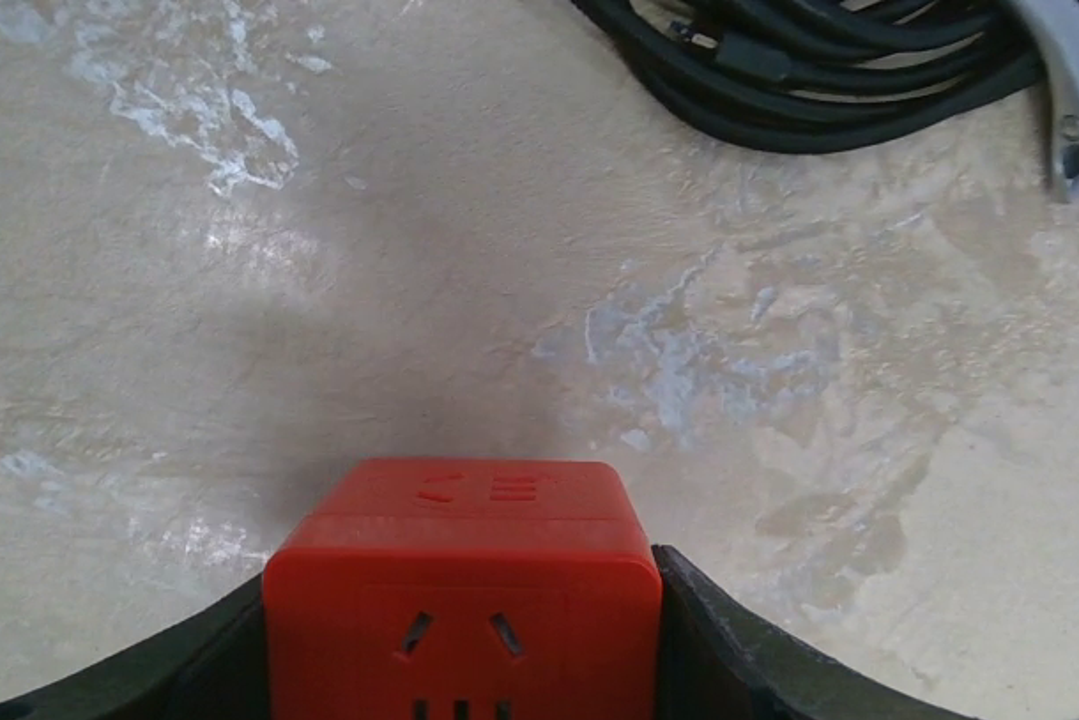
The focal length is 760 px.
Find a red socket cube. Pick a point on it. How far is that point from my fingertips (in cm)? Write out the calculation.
Where the fingertips would meet: at (485, 556), depth: about 14.8 cm
Red socket cube: at (460, 673), depth: about 10.9 cm
Forward = object depth - fingertip depth = 10.9 - 14.8 = -3.9 cm
Right of the fingertips: about -0.1 cm
Down from the fingertips: about 1.1 cm
Distance = sqrt(forward^2 + right^2 + down^2) = sqrt((-3.9)^2 + (-0.1)^2 + 1.1^2) = 4.1 cm
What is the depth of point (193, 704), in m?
0.09
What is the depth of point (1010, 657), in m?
0.24
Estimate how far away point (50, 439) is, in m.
0.17
